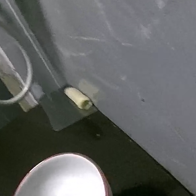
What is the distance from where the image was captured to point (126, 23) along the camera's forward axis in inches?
5.89

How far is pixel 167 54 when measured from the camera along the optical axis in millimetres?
129

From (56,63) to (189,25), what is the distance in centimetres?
45.6

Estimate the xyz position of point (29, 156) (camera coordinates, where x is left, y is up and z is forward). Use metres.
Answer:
(0.113, -0.093, 0.383)

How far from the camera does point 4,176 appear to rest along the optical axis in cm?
36.7

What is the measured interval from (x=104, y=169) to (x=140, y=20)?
19.8 centimetres

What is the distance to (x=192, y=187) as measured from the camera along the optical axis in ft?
0.654

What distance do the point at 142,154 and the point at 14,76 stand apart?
600 millimetres

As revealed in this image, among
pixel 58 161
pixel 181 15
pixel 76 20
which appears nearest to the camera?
pixel 181 15

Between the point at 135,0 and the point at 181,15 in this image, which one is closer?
the point at 181,15

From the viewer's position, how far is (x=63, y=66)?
1.586 ft

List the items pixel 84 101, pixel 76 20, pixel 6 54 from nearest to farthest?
pixel 76 20 → pixel 84 101 → pixel 6 54

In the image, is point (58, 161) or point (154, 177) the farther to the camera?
point (154, 177)

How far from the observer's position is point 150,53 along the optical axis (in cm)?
14.5

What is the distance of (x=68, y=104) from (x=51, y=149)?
0.119m

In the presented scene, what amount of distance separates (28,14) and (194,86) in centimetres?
42.2

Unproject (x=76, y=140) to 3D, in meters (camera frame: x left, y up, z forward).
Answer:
(0.031, -0.063, 0.360)

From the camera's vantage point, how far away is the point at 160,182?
0.757 feet

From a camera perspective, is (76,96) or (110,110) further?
(76,96)

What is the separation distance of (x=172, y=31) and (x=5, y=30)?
68.3 cm

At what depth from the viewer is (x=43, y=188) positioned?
0.568 feet

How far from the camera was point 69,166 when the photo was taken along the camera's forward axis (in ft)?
0.558

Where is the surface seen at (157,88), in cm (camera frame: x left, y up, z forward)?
(-4.0, 0.8, 16.5)
